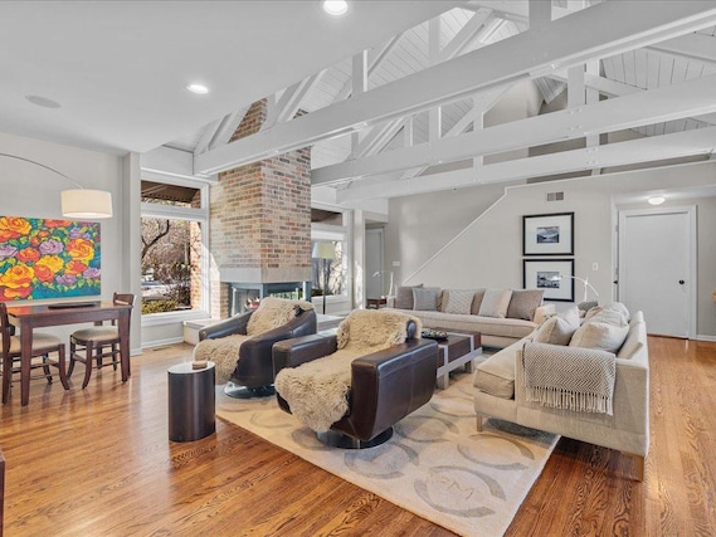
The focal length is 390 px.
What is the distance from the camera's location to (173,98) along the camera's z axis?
3519 mm

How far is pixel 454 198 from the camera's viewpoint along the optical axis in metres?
8.24

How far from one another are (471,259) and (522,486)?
18.0 feet

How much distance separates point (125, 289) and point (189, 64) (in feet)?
11.1

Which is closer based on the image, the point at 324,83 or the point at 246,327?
the point at 246,327

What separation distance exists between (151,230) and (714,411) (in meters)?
6.75

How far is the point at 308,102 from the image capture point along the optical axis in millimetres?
6109

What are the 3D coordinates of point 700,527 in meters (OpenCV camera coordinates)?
(1.59, 1.21, 1.76)

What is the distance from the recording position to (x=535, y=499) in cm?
198

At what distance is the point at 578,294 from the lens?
6.23 m

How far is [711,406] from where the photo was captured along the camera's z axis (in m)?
3.18

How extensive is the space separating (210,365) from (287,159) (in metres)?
3.95

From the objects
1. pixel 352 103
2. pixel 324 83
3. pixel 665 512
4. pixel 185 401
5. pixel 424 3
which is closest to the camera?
pixel 665 512

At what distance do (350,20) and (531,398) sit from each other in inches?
103

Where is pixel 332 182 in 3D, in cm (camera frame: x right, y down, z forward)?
(-43, -148, 672)

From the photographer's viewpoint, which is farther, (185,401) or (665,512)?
(185,401)

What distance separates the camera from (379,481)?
215 cm

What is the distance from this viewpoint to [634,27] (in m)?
2.28

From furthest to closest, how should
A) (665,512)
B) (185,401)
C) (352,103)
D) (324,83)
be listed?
(324,83) > (352,103) > (185,401) > (665,512)

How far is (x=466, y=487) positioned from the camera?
2.07m

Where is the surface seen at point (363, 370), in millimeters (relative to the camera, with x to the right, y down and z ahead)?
(32, 606, 2311)

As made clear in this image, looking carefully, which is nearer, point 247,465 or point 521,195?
point 247,465

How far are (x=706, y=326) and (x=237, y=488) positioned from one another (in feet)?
23.2
